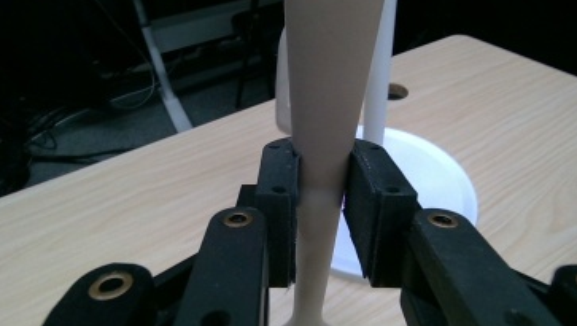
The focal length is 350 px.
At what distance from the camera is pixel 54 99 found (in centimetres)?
162.1

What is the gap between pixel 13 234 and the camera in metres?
0.355

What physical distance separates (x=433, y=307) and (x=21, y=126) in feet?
6.337

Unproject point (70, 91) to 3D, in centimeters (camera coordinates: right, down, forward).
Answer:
(-96.5, -31.7, 154.4)

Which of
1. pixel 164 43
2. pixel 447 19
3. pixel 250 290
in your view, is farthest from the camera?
pixel 164 43

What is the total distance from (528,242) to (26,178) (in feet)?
5.378

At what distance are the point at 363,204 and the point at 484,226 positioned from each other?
291 millimetres

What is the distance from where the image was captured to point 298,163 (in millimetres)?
96

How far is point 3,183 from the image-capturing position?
130.9 cm

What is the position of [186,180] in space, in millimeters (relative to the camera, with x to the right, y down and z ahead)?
(-116, 20, 398)

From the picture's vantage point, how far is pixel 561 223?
31.8 centimetres

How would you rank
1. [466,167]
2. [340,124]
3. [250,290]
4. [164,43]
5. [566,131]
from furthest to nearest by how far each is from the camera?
[164,43]
[566,131]
[466,167]
[340,124]
[250,290]

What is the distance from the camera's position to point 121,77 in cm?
196.9

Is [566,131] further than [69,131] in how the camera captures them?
No

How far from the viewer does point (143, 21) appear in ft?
4.702

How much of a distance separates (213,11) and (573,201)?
1590 mm

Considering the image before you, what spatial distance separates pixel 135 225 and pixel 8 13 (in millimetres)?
1467

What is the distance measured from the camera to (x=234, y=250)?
6.5 cm

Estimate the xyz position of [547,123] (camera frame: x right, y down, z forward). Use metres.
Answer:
(0.334, -0.051, 0.432)

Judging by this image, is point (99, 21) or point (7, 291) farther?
point (99, 21)

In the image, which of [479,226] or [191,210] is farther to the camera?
[191,210]

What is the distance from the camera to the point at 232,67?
1.972 meters
